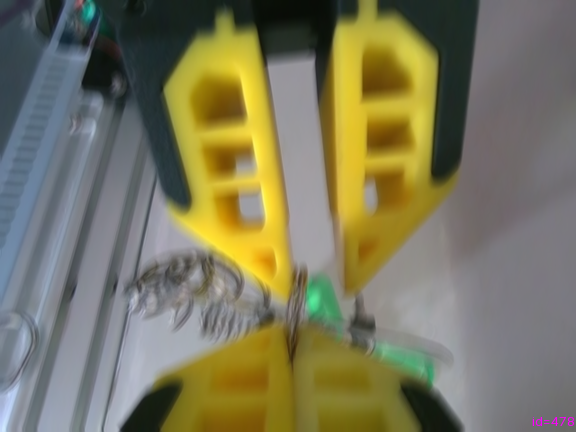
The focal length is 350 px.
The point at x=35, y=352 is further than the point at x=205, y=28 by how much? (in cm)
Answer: ~17.7 centimetres
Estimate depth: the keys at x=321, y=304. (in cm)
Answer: ~25.2 centimetres
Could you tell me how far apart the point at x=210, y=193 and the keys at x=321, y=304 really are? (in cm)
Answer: ~19.2 centimetres
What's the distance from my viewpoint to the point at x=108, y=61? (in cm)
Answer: ~32.6 centimetres
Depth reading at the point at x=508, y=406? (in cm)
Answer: ~25.0 centimetres
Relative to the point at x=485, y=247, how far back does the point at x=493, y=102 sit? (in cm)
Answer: ~5.5 centimetres
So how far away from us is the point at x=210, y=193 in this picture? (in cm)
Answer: ~7.8 centimetres
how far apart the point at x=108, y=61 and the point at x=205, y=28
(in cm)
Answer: ~31.8 centimetres
